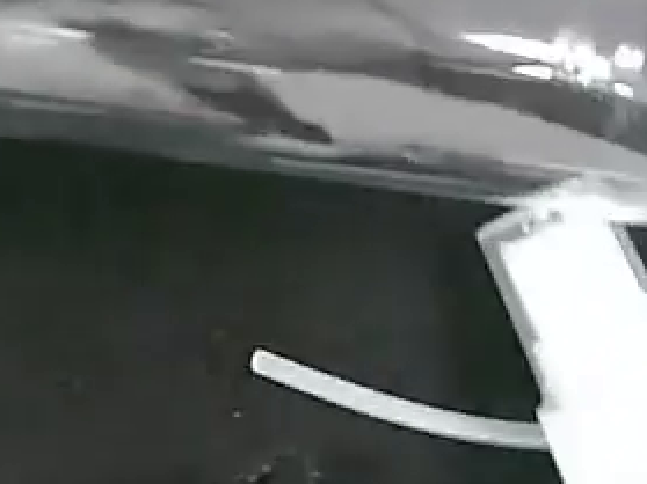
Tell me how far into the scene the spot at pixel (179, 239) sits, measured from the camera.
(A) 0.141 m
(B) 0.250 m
A
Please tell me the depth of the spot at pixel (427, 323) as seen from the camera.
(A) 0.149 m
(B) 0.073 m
A
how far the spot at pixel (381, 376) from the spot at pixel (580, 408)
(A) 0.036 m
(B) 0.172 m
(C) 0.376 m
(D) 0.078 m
A
